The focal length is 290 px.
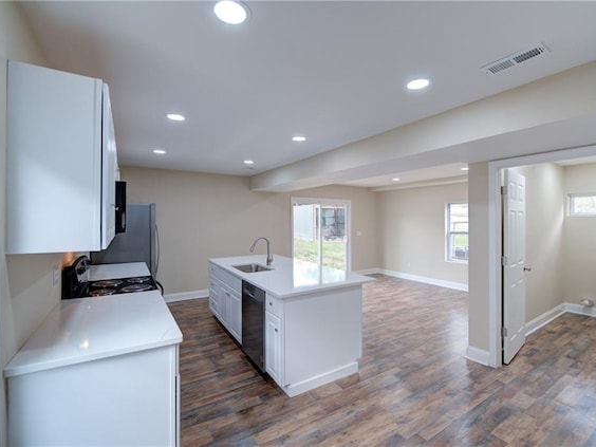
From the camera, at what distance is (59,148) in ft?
3.98

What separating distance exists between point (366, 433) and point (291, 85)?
247 centimetres

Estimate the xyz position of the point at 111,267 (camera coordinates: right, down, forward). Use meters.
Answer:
(-2.33, 0.56, 3.67)

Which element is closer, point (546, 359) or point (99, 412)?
point (99, 412)

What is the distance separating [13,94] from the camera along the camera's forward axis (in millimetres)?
1137

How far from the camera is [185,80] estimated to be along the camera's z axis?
193 centimetres

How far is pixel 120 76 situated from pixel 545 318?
226 inches

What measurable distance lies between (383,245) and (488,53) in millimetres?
6656

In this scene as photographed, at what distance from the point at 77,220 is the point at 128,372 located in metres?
0.73

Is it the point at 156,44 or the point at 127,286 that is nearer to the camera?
the point at 156,44

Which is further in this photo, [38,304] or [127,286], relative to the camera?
[127,286]

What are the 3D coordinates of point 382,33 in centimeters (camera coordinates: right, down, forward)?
(41, -93, 142)

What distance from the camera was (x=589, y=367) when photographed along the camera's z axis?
2950mm

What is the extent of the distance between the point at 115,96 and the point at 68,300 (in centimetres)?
155

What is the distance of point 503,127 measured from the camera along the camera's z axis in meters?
2.04

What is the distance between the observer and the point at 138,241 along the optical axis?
4147mm

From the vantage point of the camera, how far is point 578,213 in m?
4.61

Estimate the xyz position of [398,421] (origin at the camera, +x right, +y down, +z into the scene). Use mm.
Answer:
(755, 1475, 2169)

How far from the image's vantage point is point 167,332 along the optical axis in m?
1.50

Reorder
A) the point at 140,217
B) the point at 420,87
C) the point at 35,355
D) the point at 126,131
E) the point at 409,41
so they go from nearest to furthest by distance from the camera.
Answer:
the point at 35,355, the point at 409,41, the point at 420,87, the point at 126,131, the point at 140,217

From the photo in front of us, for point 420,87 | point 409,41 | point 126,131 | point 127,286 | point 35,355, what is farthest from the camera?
point 126,131

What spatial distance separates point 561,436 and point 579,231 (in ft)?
12.8

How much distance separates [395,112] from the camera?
2.44 meters
